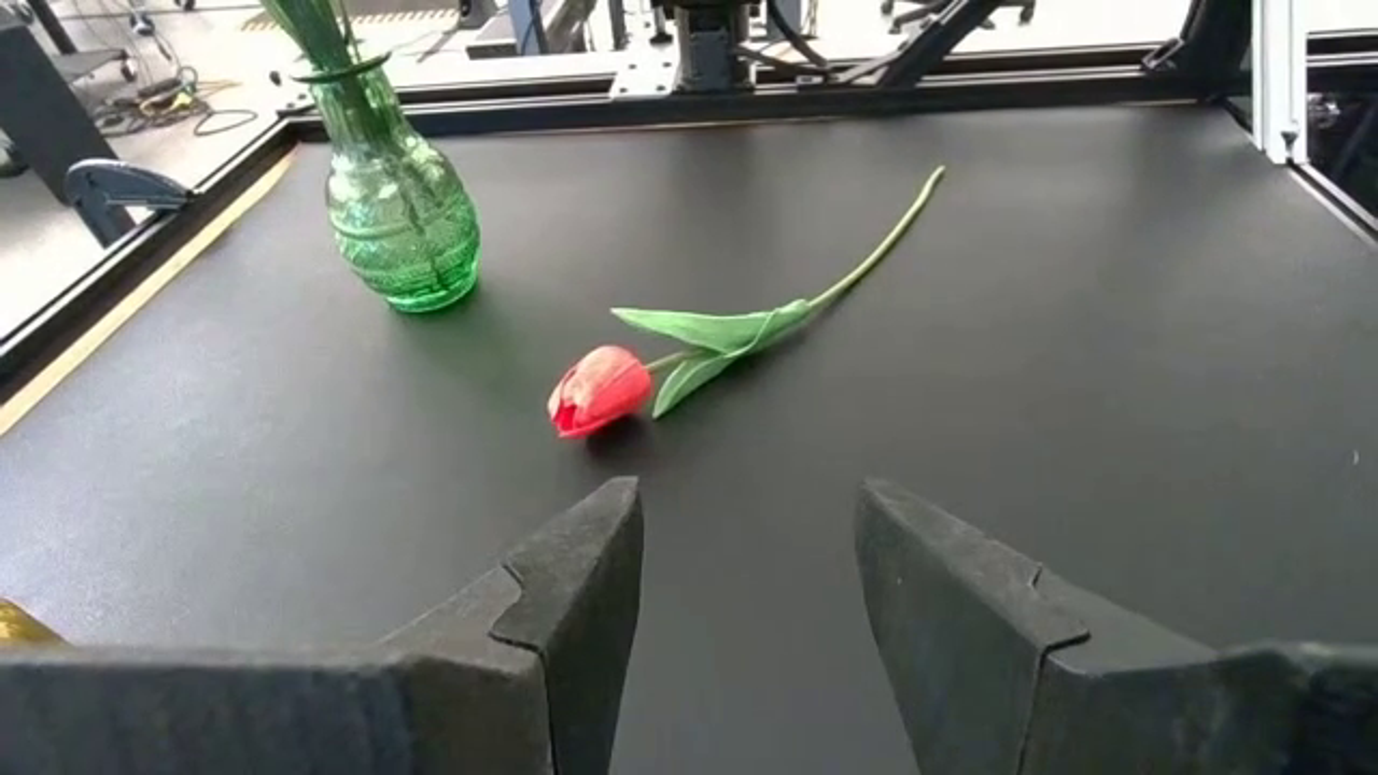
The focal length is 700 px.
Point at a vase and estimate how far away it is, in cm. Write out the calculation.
Position in the image: (399, 205)
Endpoints: (363, 60), (426, 311)
Apparent size = √((426 − 363)² + (311 − 60)²) = 259 px
Real size ≈ 12.6 cm
Depth = focal length × real size ÷ apparent size = 700 × 12.6 ÷ 259 = 34.1 cm
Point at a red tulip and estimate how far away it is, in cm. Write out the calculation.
Position in the image: (599, 395)
Endpoints: (550, 413), (643, 366)
Apparent size = √((643 − 550)² + (413 − 366)²) = 104 px
Real size ≈ 4.4 cm
Depth = focal length × real size ÷ apparent size = 700 × 4.4 ÷ 104 = 29.6 cm
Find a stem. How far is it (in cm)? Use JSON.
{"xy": [849, 280], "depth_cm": 37.4}
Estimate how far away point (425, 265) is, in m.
0.37
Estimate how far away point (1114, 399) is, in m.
0.30
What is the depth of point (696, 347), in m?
0.34
